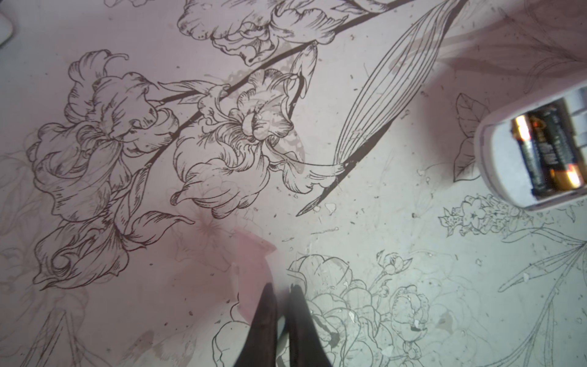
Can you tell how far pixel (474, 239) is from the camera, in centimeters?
In camera coordinates, pixel (474, 239) has a depth of 14.7 centimeters.

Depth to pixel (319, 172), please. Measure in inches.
Pixel (319, 172) has a depth from the camera of 5.6 inches.

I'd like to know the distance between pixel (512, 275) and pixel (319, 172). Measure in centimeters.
The vector from pixel (512, 275) to pixel (319, 172) has a length of 15.3 centimeters.

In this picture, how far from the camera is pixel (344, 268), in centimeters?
The z-distance from the camera to pixel (344, 268) is 13.6 centimeters.

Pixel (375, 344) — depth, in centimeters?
Pixel (375, 344) lies at roughly 13.2 centimeters from the camera.

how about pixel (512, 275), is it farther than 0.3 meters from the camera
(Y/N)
N

